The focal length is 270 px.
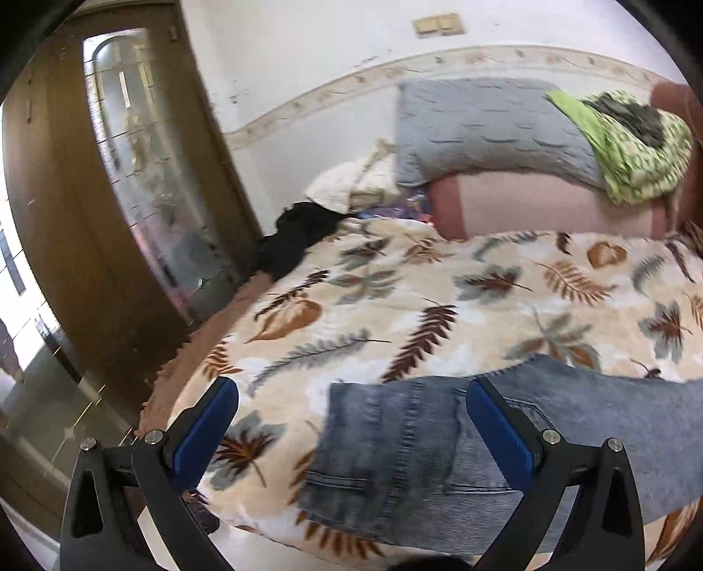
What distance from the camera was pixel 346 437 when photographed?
264 millimetres

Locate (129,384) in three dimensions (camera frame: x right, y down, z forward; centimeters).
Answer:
(-78.9, 29.3, 68.9)

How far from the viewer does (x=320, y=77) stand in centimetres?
78.5

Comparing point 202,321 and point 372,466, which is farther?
point 202,321

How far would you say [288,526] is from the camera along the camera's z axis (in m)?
0.224

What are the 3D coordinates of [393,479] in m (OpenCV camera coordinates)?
(0.041, 0.168, 0.214)

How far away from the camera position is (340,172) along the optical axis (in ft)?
2.581

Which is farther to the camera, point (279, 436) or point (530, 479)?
point (279, 436)

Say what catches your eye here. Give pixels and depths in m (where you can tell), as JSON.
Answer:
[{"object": "leaf-print blanket", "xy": [395, 307], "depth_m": 0.485}, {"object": "green patterned cloth", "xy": [628, 149]}, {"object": "grey pillow", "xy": [487, 127], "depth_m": 0.515}, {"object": "pink bolster", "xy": [549, 207], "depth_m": 0.530}, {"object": "mirror", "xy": [145, 175]}, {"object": "dark garment", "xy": [299, 237], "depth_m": 0.786}]

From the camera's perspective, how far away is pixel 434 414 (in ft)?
0.817

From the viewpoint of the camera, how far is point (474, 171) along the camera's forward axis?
0.612 metres

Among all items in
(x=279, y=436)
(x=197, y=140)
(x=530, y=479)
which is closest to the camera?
(x=530, y=479)

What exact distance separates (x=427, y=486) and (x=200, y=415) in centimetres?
21.4

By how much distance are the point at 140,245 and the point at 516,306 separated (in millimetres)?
1128

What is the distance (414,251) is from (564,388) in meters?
0.472

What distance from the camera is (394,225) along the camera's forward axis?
0.725 m

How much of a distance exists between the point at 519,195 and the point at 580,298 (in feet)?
1.137

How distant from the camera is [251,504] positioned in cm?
24.9
